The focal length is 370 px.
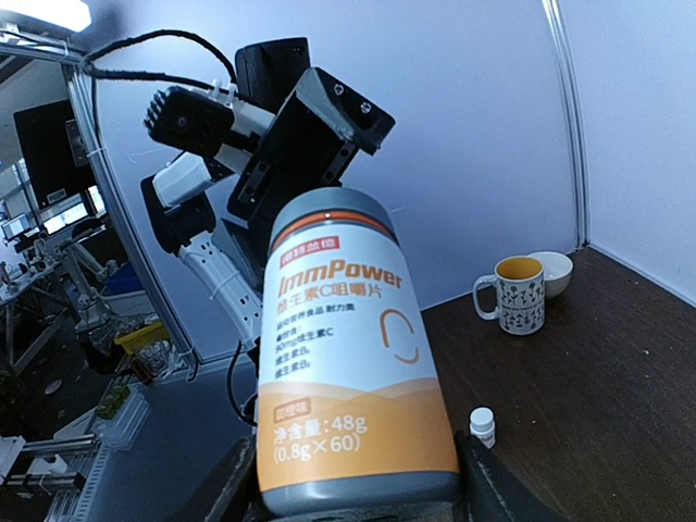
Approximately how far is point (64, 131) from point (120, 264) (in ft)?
2.045

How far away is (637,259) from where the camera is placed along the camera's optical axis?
65.7 centimetres

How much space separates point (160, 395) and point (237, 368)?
200 mm

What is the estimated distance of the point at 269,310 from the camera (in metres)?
0.105

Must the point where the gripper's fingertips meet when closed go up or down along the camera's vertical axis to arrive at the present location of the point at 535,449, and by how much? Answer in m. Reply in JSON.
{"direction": "down", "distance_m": 0.196}

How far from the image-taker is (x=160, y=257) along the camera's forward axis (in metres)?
0.695

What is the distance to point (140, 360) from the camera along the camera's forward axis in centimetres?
81.9

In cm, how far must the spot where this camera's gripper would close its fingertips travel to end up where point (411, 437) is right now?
2.8

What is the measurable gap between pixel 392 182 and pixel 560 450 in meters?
0.558

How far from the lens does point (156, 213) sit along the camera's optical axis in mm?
501

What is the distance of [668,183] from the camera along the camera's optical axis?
1.691 feet

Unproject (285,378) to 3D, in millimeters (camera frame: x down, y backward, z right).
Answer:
(29, -84, -16)

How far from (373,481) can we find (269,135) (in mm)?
207

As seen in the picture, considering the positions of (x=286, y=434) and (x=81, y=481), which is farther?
(x=81, y=481)

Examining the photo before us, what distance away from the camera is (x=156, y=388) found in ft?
2.422

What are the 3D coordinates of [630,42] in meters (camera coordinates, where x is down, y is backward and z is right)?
(-0.410, -0.479, 0.527)

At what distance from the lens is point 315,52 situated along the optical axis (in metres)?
0.605

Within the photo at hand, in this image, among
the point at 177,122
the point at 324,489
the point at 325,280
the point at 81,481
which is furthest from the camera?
the point at 81,481

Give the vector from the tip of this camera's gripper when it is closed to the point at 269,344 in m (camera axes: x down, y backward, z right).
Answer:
(-0.032, -0.004, -0.024)

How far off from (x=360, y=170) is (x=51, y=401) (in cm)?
296.3

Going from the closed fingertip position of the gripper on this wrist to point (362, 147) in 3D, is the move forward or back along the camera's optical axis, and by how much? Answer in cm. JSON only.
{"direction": "forward", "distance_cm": 7.6}

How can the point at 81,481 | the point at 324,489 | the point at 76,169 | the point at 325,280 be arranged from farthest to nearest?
1. the point at 76,169
2. the point at 81,481
3. the point at 325,280
4. the point at 324,489

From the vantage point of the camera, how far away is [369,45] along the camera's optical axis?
2.020ft

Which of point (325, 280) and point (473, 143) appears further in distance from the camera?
point (473, 143)

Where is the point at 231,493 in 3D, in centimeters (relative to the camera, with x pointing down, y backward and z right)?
(5.1, -6.6, -2.7)

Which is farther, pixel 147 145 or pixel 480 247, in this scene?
pixel 480 247

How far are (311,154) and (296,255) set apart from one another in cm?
15.5
